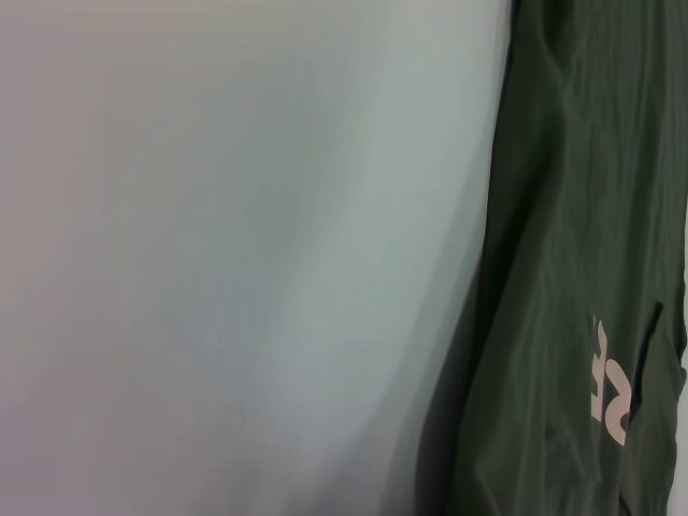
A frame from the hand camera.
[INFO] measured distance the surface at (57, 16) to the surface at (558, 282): 24.2 cm.
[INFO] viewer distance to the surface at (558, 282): 29.2 cm.
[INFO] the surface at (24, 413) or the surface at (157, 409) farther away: The surface at (157, 409).
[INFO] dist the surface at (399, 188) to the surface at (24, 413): 11.9 cm.
